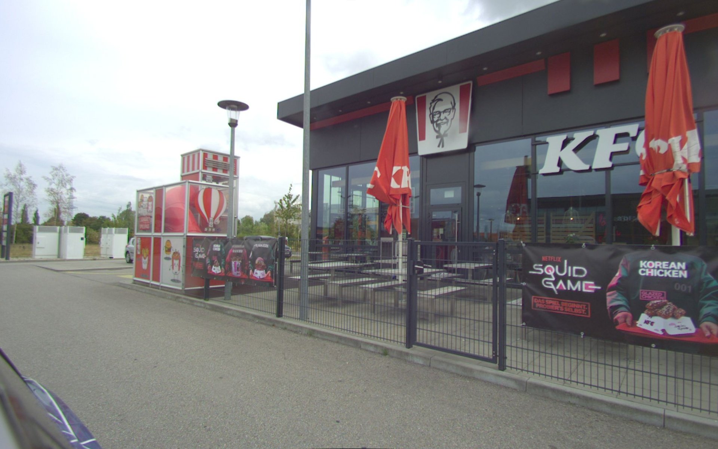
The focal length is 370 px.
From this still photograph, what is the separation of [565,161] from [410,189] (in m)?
4.55

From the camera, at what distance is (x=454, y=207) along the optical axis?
11.4m

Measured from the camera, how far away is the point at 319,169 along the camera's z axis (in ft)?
50.5

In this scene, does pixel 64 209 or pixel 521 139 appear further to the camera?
pixel 64 209

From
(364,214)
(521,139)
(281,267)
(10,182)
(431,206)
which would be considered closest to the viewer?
(281,267)

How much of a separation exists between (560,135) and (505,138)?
1398mm

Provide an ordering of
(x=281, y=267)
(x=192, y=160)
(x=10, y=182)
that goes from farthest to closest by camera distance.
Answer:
(x=10, y=182), (x=192, y=160), (x=281, y=267)

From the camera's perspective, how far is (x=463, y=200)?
11.2 meters

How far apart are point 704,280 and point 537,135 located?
796 cm

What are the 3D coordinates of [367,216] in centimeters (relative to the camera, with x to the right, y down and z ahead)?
(135, -59, 3609)

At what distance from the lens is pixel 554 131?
31.5 feet

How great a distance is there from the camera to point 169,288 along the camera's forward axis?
890 cm

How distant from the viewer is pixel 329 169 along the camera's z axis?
49.3 ft

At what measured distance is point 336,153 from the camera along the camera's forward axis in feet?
48.2

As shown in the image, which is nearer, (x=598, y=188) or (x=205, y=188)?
(x=598, y=188)

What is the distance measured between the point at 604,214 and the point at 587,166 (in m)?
1.19

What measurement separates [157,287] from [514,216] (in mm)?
11908

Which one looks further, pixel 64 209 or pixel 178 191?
pixel 64 209

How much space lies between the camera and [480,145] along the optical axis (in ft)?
36.0

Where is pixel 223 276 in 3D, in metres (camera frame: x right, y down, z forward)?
(-2.48, 0.98, 7.08)

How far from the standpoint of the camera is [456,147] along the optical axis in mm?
11207

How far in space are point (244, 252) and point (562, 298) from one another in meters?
7.19

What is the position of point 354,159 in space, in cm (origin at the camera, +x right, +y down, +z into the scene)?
(3, -231, 1398)
